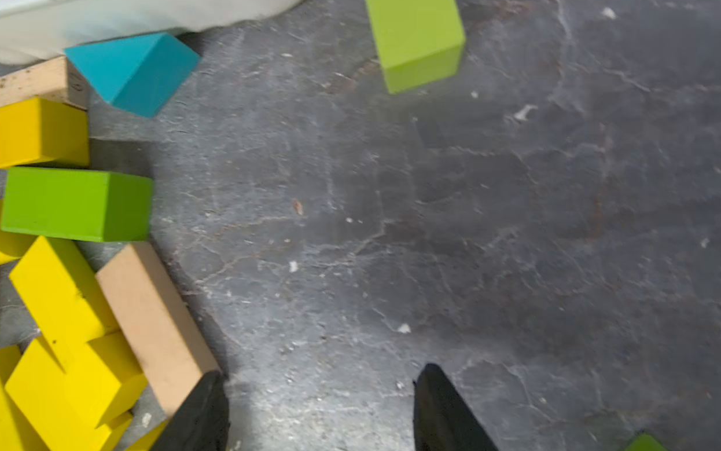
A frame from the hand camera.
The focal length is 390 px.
The camera is separated from the yellow building blocks near 58,301 by 17.9 cm.
The image puts the point at 705,84 at a depth of 15.5 cm.
From the viewpoint of this photo, the point at 398,386 is 17.1 cm away.
Of the pair the point at 199,7 and the point at 102,431, the one farther out is the point at 102,431.
Seen from the camera, the point at 131,349 lies at a depth of 17.9 cm.
